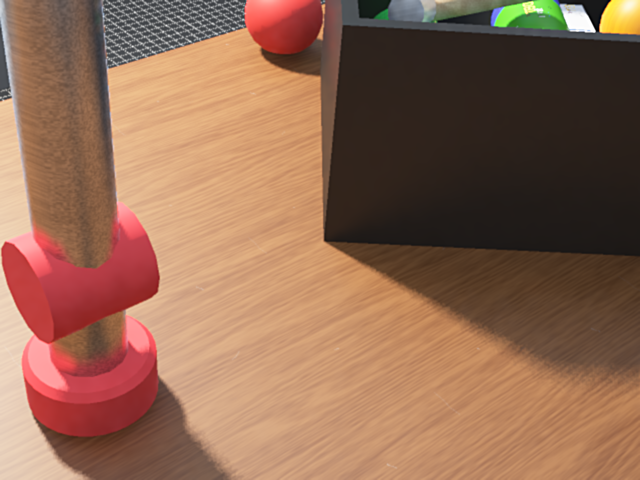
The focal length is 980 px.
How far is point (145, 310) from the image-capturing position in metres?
0.639

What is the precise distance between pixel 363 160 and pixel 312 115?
0.192 meters

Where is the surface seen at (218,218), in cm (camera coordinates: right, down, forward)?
(-7.5, -1.6, 72.2)

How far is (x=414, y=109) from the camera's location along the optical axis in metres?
0.641

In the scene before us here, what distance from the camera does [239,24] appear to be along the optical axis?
2403 millimetres

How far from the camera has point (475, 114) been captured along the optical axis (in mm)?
644

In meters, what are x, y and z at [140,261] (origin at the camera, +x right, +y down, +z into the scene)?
(-0.094, 0.011, 0.512)

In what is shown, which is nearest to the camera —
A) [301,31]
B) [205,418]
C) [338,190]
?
[205,418]

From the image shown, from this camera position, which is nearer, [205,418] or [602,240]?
[205,418]

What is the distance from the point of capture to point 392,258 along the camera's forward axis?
0.698 meters

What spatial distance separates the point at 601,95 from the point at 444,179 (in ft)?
0.383

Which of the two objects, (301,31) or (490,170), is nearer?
(490,170)

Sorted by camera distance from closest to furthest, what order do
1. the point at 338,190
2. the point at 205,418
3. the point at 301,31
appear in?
the point at 205,418 → the point at 338,190 → the point at 301,31

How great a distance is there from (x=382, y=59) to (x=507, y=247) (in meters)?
0.180

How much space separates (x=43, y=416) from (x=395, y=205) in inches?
10.99

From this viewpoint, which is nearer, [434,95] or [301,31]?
[434,95]

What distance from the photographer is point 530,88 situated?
0.632m

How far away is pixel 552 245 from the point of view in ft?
2.337

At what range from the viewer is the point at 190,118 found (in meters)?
0.829

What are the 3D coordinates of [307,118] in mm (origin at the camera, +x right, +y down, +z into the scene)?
(-11, -104, 842)

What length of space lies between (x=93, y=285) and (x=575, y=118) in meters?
0.336

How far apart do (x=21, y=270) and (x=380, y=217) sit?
10.95 inches

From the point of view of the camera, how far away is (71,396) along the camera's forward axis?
532 millimetres
